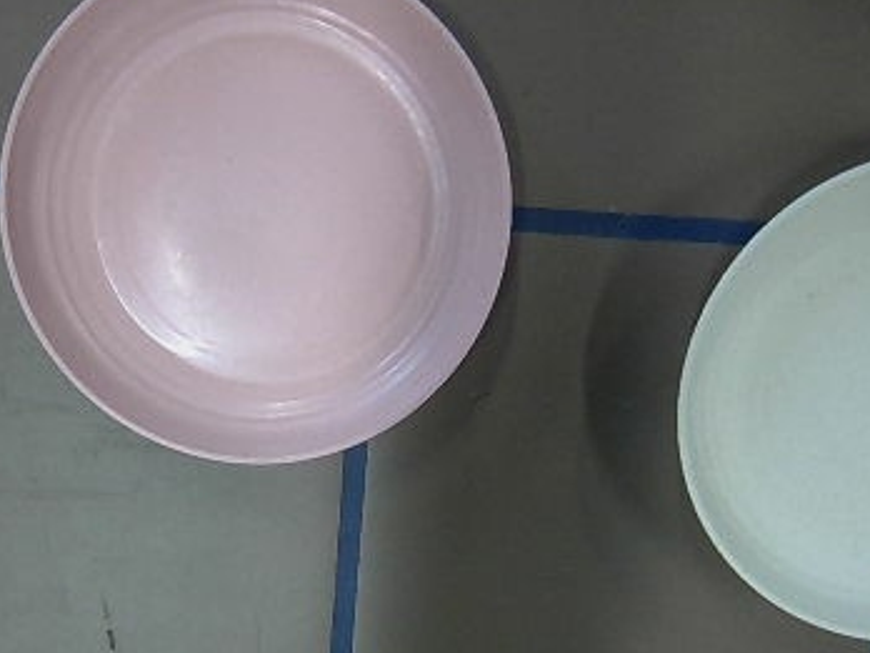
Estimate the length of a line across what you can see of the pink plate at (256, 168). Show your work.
Actual span ≈ 19.8 cm
Edges: (1, 200), (508, 200)
Apparent span = 508 − 1 = 507 px
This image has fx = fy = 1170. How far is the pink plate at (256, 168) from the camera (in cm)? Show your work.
Distance = focal length × actual span ÷ apparent span = 1170 × 19.8 ÷ 507 = 45.7 cm
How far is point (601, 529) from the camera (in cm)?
50.1
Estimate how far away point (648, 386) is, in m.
0.486
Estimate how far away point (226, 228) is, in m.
0.470
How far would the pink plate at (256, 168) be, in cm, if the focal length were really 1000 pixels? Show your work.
Distance = focal length × actual span ÷ apparent span = 1000 × 19.8 ÷ 507 = 39.1 cm
